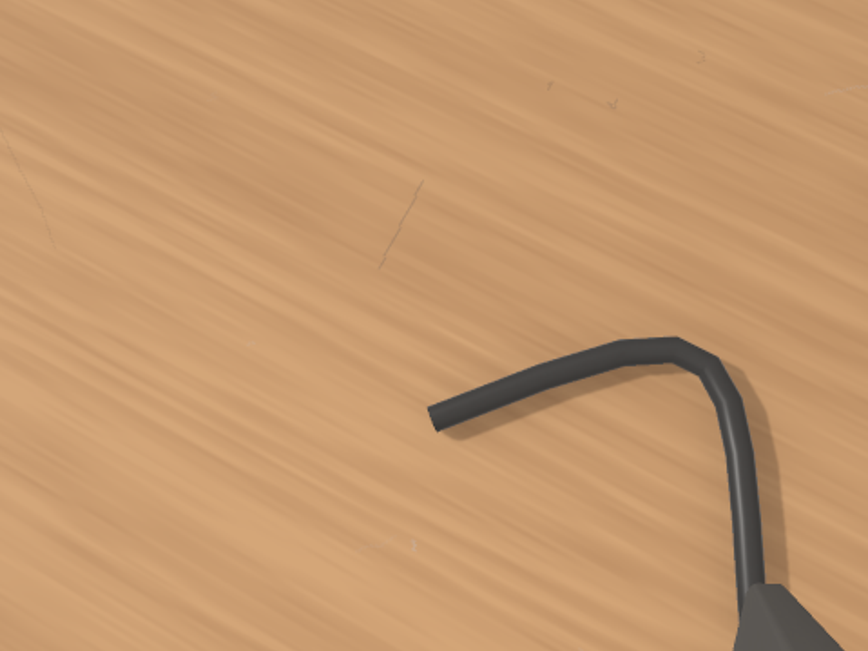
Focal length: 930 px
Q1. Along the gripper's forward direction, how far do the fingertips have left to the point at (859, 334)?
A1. 10.3 centimetres.

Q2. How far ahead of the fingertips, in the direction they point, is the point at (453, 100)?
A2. 14.7 centimetres.

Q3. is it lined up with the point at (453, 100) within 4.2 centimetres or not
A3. Yes.

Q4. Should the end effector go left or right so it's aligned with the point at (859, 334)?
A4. Right.

